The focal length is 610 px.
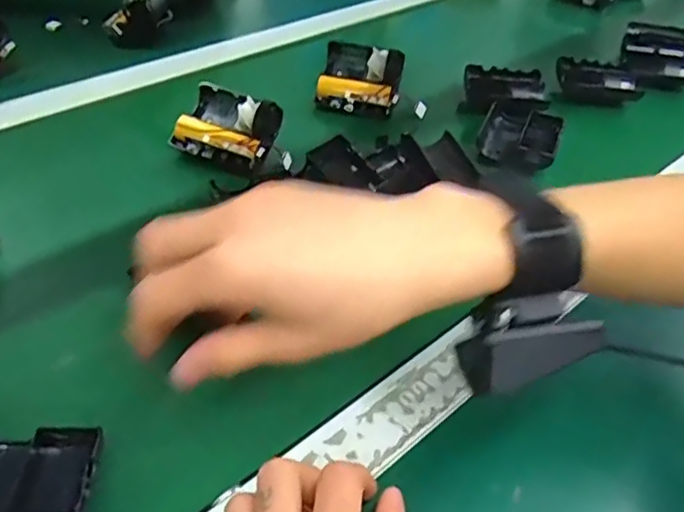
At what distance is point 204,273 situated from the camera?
0.811ft

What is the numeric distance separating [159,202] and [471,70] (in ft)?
1.141

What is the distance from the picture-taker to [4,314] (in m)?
0.408

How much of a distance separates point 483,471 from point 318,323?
13.5cm

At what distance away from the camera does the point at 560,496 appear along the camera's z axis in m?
0.322

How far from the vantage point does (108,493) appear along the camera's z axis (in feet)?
1.057

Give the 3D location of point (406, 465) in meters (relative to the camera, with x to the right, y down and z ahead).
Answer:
(0.034, 0.111, 0.321)

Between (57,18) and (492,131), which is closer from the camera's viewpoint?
(492,131)

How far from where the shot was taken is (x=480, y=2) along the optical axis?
0.909 m

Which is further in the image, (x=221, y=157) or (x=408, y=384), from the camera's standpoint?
(x=221, y=157)

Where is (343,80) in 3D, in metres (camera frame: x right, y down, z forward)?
(0.002, -0.169, 0.586)

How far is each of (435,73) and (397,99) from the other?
0.472 m

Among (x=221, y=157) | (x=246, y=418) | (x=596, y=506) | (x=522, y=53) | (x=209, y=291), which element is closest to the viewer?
(x=209, y=291)

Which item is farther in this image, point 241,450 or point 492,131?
point 492,131

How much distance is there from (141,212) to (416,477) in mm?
292

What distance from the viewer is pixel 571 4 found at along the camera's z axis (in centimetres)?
87.3

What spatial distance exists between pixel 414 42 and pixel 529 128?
468mm

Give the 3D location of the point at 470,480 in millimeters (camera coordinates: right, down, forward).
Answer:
(67, 118, 318)

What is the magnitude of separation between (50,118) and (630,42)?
0.638 metres

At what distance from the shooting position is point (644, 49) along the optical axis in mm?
706

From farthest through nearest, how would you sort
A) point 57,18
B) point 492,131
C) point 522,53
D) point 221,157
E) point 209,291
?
point 522,53
point 57,18
point 492,131
point 221,157
point 209,291

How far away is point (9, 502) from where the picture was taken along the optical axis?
0.947 ft

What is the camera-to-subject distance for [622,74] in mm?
663
